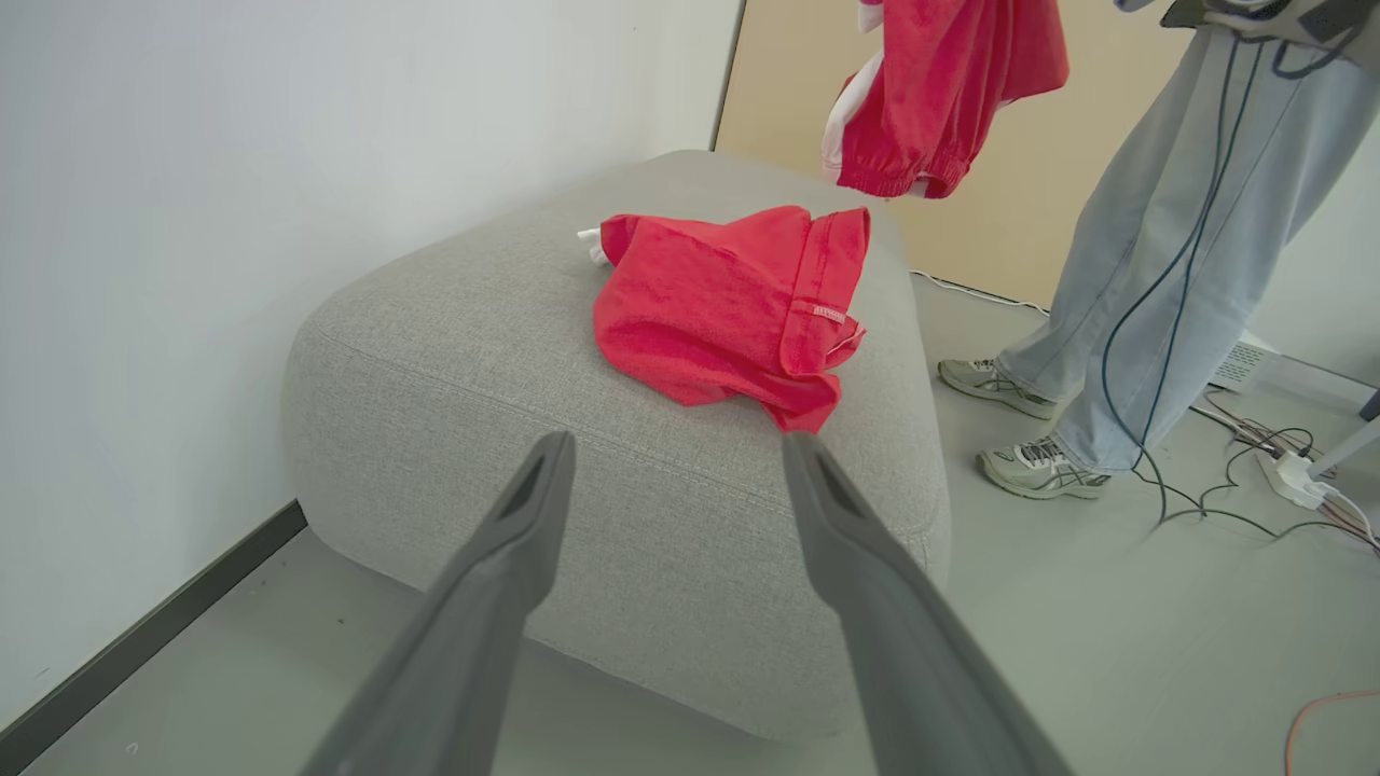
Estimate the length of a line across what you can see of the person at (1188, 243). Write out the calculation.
True size ≈ 30.1 cm
Opposite edges: (1096, 184), (1263, 292)
Apparent size = √((1263 − 1096)² + (292 − 184)²) = 199 px
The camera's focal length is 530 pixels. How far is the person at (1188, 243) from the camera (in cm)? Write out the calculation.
Distance from the camera = focal length × true size / apparent size = 530 × 30.1 / 199 = 80.2 cm
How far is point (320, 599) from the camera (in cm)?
52.9
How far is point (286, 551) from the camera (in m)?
0.563
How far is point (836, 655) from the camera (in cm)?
34.8
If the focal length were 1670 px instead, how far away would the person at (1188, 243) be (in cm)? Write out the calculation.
Distance from the camera = focal length × true size / apparent size = 1670 × 30.1 / 199 = 252.6 cm
